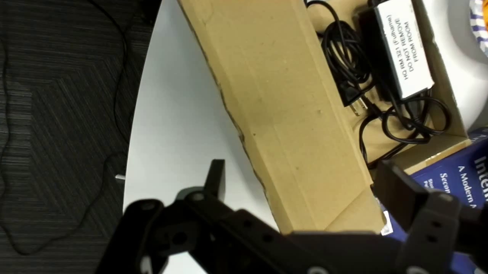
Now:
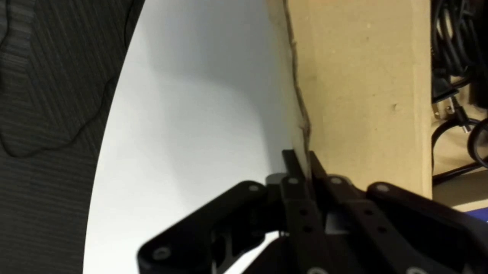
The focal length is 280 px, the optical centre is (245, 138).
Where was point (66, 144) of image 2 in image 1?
[74, 230]
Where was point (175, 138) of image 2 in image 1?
[181, 181]
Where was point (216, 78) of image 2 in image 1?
[203, 128]
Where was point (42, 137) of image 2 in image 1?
[50, 228]
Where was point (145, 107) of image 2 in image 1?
[154, 162]
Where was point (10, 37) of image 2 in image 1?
[11, 142]
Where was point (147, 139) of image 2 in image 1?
[159, 187]
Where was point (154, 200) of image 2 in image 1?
hidden
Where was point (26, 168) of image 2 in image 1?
[37, 263]
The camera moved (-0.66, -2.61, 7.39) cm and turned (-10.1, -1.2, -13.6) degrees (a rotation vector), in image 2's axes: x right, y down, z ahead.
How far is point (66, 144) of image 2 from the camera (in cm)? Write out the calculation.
Same point in image 1: (74, 230)
Lens distortion: small
Without the rotation = (74, 230) rotated by (10.1, 1.2, 13.6) degrees = (76, 138)
Shift in x = 76 - 66 = 10 px
Pixels from centre = 76 - 245 = -169 px
Depth = (focal length × move right - pixels from centre × move ahead) / shift = (280 × (-0.66) - (-169) × 7.39) / 10 = (-184.8 - (-1248.91)) / 10 = 1064.11 / 10 = 106.4 cm
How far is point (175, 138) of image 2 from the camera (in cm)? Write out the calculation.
Same point in image 1: (181, 181)
Lens distortion: small
Without the rotation = (181, 181) rotated by (10.1, 1.2, 13.6) degrees = (185, 116)
Shift in y = 116 - 138 = -22 px
Pixels from centre = 116 - 138 = -22 px
Depth = (focal length × move down - pixels from centre × move ahead) / shift = (280 × (-2.61) - (-22) × 7.39) / (-22) = (-730.8 - (-162.58)) / (-22) = -568.22 / (-22) = 25.8 cm
